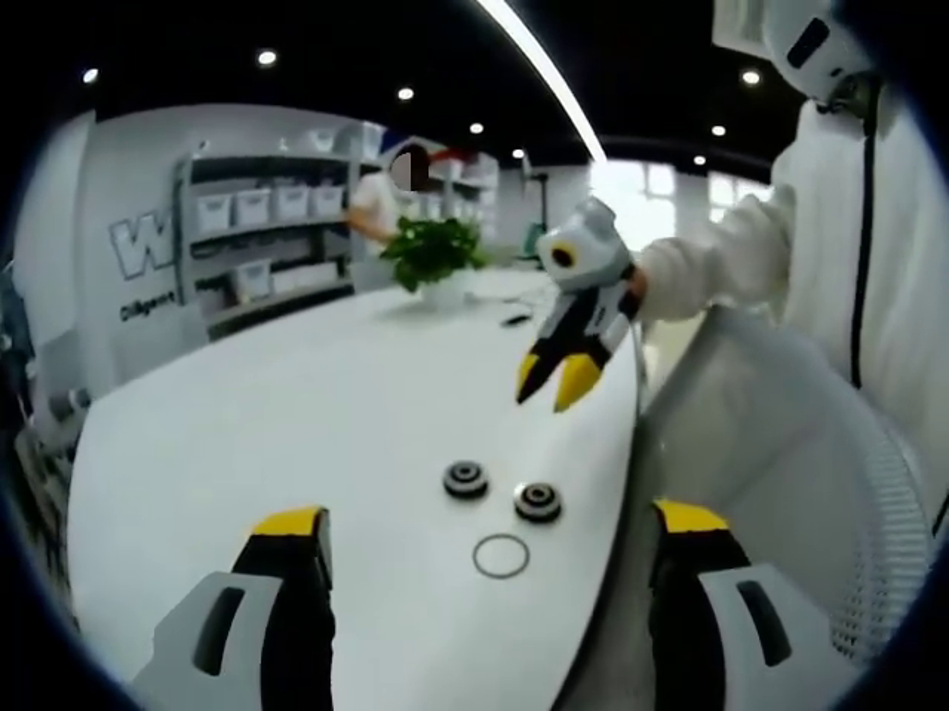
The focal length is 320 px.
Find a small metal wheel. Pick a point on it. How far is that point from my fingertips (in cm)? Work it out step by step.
Where the fingertips would meet: pixel (491, 511), depth ≈ 11.6 cm
Small metal wheel: pixel (466, 480), depth ≈ 27.9 cm
Forward = object depth - fingertip depth = 27.9 - 11.6 = 16.3 cm
Right of the fingertips ≈ -1.9 cm
Down from the fingertips ≈ 5.0 cm
Distance = √(forward² + right² + down²) = √(16.3² + (-1.9)² + 5.0²) = 17.2 cm
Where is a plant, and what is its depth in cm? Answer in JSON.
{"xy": [430, 251], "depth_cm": 87.8}
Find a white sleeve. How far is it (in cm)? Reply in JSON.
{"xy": [736, 258], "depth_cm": 26.9}
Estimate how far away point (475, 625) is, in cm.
16.0
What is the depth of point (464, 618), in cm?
16.6
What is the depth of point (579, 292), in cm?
30.2
